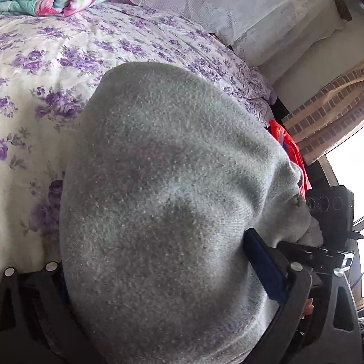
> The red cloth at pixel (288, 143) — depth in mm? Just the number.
541
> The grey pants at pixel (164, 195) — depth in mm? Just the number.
78
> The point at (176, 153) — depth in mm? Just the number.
83
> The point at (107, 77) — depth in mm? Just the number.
90
